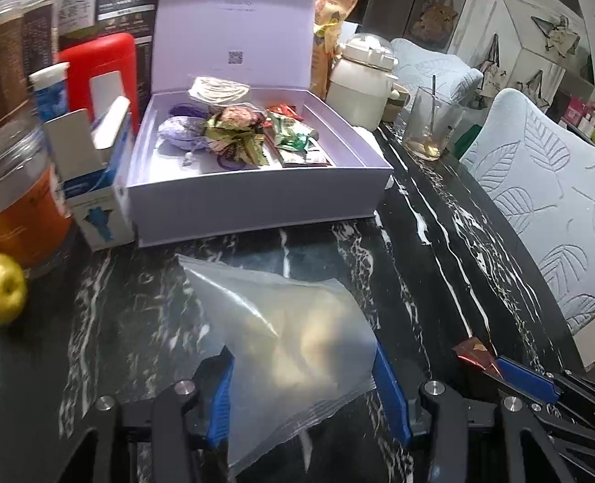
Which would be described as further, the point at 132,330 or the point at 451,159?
the point at 451,159

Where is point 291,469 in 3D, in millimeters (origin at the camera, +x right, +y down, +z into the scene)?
(-4, 124, 115)

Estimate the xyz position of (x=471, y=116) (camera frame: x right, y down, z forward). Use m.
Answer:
(1.335, -1.000, 1.716)

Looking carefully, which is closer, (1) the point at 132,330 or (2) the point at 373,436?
(2) the point at 373,436

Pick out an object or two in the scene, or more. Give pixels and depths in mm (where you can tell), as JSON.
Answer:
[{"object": "clear zip bag", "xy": [281, 340]}, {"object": "black marble table", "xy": [422, 272], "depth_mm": 237}, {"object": "glass", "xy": [431, 124]}, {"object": "open lilac box", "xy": [262, 199], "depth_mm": 214}, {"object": "blue-white carton", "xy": [94, 172], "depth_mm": 147}, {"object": "red canister", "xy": [98, 71]}]

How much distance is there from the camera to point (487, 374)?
12.6 cm

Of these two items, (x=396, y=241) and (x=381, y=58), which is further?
(x=381, y=58)

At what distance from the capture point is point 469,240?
11.34 inches

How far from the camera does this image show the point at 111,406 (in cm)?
5.9

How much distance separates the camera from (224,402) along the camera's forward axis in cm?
7.3

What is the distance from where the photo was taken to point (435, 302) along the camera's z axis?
21.5 cm

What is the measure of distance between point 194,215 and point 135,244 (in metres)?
0.060

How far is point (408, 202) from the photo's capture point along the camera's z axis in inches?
12.31

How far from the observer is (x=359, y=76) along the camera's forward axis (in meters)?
0.345

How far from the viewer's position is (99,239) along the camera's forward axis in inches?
7.22

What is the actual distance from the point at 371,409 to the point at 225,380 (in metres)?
0.113

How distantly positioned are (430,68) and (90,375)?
0.931m

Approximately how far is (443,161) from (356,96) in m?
0.202
